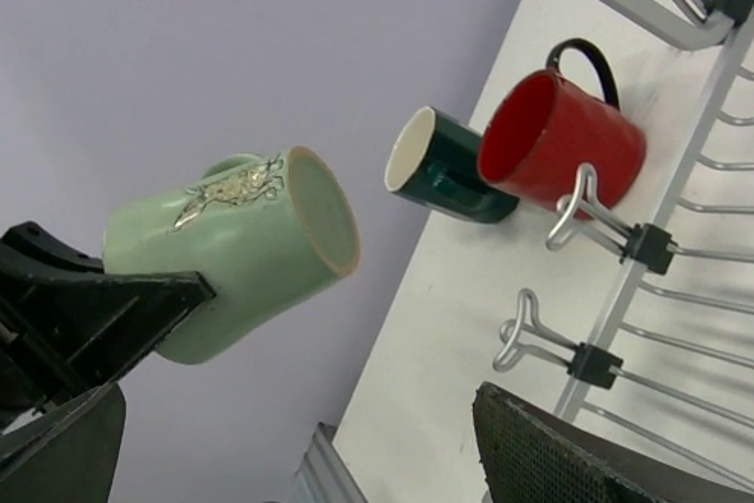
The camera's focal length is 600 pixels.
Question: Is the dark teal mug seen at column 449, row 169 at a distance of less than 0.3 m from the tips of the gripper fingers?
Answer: No.

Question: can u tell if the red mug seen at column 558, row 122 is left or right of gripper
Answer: Right.

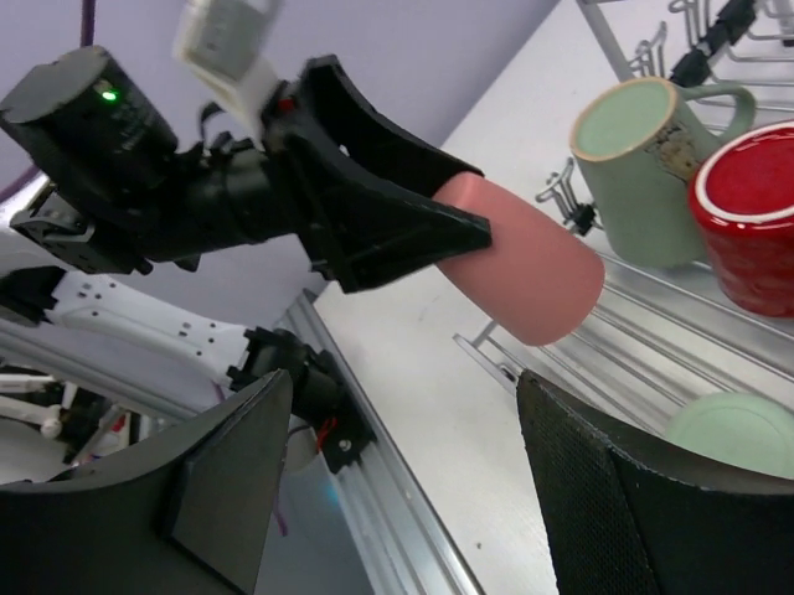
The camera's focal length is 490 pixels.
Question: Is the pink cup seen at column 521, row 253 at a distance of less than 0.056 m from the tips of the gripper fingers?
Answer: No.

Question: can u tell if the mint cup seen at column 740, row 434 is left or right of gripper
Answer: Right.

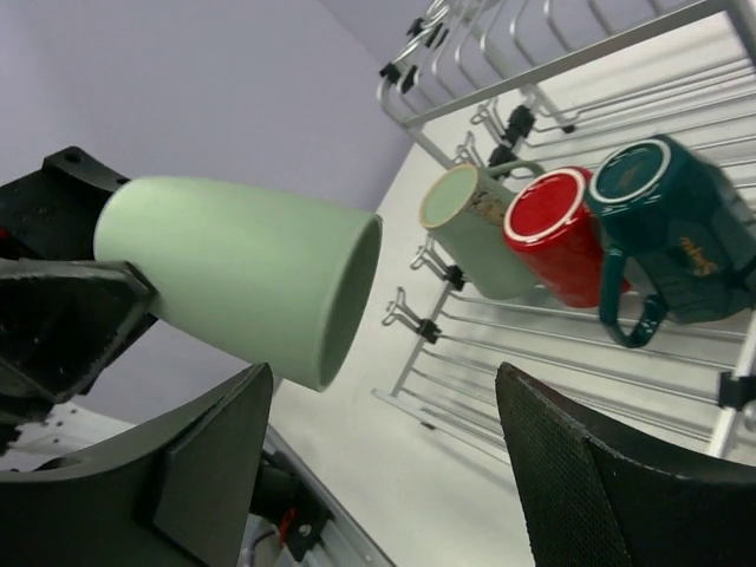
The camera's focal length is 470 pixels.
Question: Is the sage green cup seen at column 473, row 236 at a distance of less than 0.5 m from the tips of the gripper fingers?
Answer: Yes.

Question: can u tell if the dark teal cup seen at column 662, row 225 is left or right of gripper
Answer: Right.

